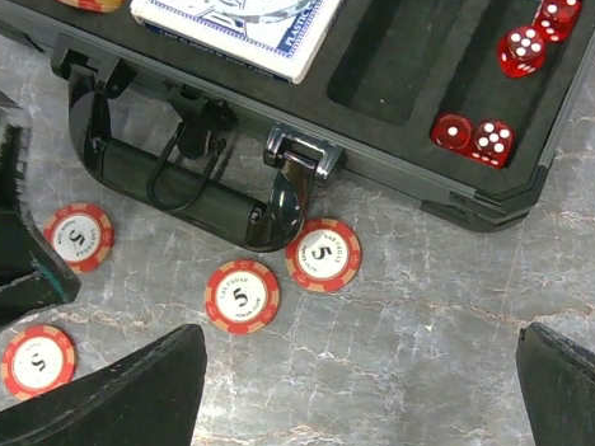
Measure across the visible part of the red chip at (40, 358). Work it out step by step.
Real span ≈ 4.0 cm
Endpoints: (2, 374), (72, 345)
Span in the image = √((72 − 2)² + (374 − 345)²) = 76 px
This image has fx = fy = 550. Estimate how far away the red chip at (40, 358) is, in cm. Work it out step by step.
Distance = focal length × real span / span in the image = 550 × 4.0 / 76 = 28.9 cm
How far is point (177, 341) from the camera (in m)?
0.127
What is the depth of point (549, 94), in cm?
25.1
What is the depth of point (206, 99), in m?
0.260
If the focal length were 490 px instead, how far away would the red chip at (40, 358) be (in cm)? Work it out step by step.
Distance = focal length × real span / span in the image = 490 × 4.0 / 76 = 25.8 cm
